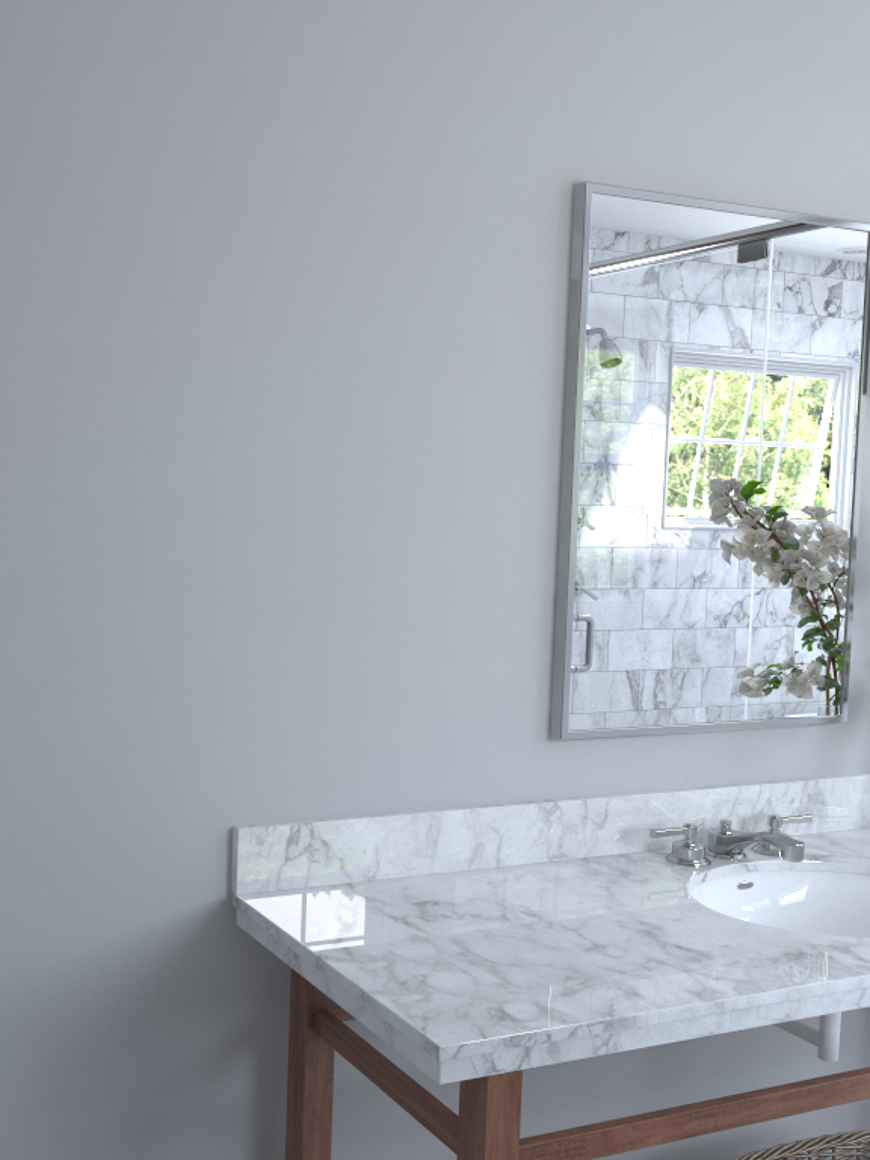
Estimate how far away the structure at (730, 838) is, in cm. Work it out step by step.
Edge pixels: (657, 828), (798, 822)
Physical size ≈ 26.0 cm
Size in pixels = √((798 - 657)² + (828 - 822)²) = 141 px
Focal length ≈ 1340 px
Distance = focal length × physical size / size in pixels = 1340 × 26.0 / 141 = 247.1 cm
